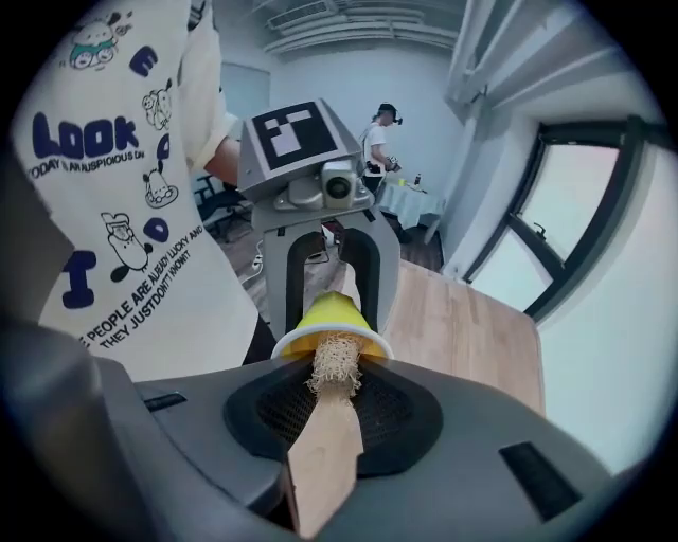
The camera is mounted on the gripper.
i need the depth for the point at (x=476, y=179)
1208 mm

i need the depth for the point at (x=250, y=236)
1633 mm

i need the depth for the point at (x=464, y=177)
1407 mm

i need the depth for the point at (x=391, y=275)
121 mm

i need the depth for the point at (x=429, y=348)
304 mm

